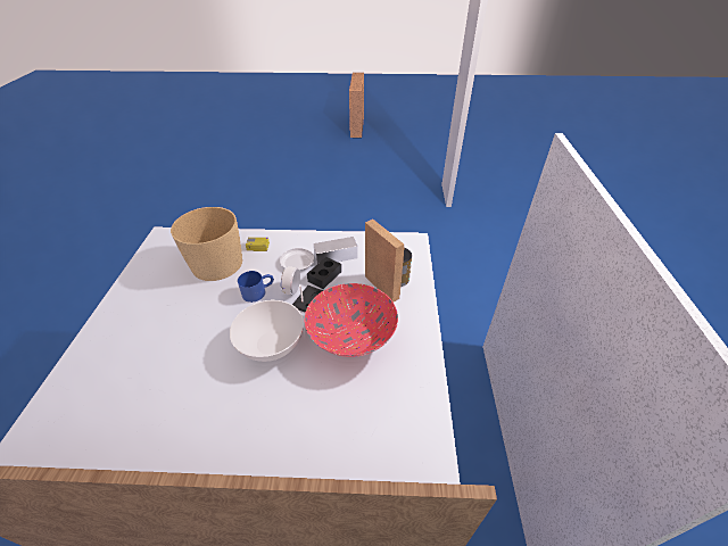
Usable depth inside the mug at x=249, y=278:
0.060m
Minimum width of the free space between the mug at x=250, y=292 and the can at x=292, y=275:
0.040m
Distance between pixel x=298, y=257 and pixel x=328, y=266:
0.119m
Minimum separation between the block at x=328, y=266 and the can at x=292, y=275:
0.020m
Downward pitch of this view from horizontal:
43 degrees
